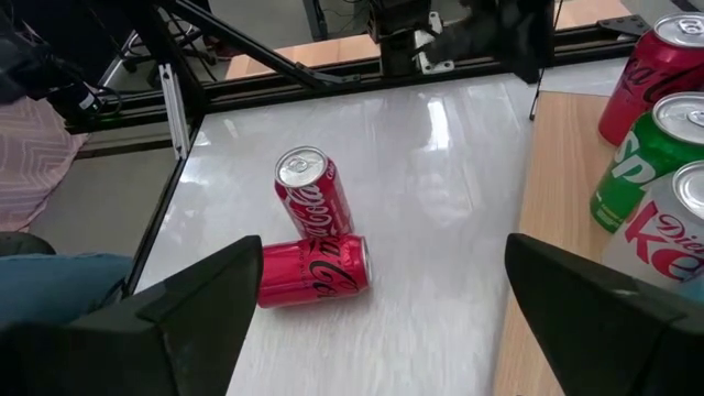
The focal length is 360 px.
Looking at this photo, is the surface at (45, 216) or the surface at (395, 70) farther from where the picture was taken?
The surface at (45, 216).
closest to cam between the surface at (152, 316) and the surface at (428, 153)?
The surface at (152, 316).
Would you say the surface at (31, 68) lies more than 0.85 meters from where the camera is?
No.
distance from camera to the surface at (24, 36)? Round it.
0.59 meters.
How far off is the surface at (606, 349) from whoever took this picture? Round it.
0.07 meters.
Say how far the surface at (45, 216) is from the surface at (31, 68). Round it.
1.70 meters.
